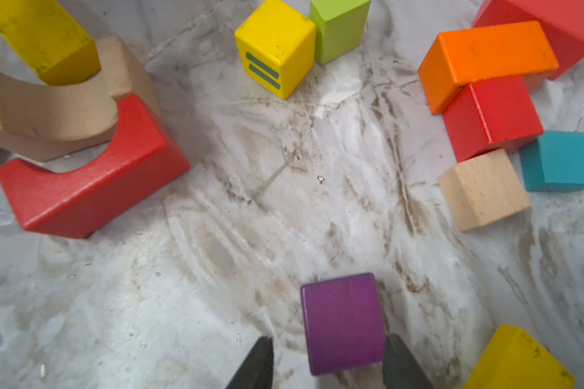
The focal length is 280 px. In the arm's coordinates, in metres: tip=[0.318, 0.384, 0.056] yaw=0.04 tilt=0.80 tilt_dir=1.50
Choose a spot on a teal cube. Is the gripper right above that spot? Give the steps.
Teal cube: pixel (557, 158)
Where the gripper would land: (329, 348)
Gap right in the picture ≈ 0.120 m
Gap up in the picture ≈ 0.080 m
Picture right, in the arm's axes = (cos(yaw), sin(yaw)) = (cos(0.04), sin(0.04)) = (0.999, 0.040)
Picture up, in the arm's axes = (-sin(yaw), cos(yaw)) = (-0.040, 0.999)
Move = gap right · picture right + gap up · picture up = 0.120 · (0.999, 0.040) + 0.080 · (-0.040, 0.999) = (0.117, 0.085) m
Target = tip + move = (0.318, 0.384) + (0.117, 0.085) = (0.435, 0.469) m
Length of the move = √(0.117² + 0.085²) = 0.145 m
Lined up (within 0.02 m)? 0.145 ≥ 0.02, so no
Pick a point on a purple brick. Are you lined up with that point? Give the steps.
Purple brick: pixel (342, 315)
Where the gripper would land: (329, 348)
Gap right in the picture ≈ 0.004 m
Gap up in the picture ≈ 0.010 m
Picture right, in the arm's axes = (cos(yaw), sin(yaw)) = (cos(0.04), sin(0.04)) = (0.999, 0.040)
Picture up, in the arm's axes = (-sin(yaw), cos(yaw)) = (-0.040, 0.999)
Move = gap right · picture right + gap up · picture up = 0.004 · (0.999, 0.040) + 0.010 · (-0.040, 0.999) = (0.004, 0.010) m
Target = tip + move = (0.318, 0.384) + (0.004, 0.010) = (0.322, 0.394) m
Length of the move = √(0.004² + 0.010²) = 0.011 m
Lined up (within 0.02 m)? 0.011 < 0.02, so yes
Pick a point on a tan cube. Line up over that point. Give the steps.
Tan cube: pixel (482, 186)
Where the gripper would land: (329, 348)
Gap right in the picture ≈ 0.073 m
Gap up in the picture ≈ 0.062 m
Picture right, in the arm's axes = (cos(yaw), sin(yaw)) = (cos(0.04), sin(0.04)) = (0.999, 0.040)
Picture up, in the arm's axes = (-sin(yaw), cos(yaw)) = (-0.040, 0.999)
Move = gap right · picture right + gap up · picture up = 0.073 · (0.999, 0.040) + 0.062 · (-0.040, 0.999) = (0.070, 0.065) m
Target = tip + move = (0.318, 0.384) + (0.070, 0.065) = (0.388, 0.449) m
Length of the move = √(0.070² + 0.065²) = 0.096 m
Lined up before moving (within 0.02 m)? 0.096 ≥ 0.02, so no
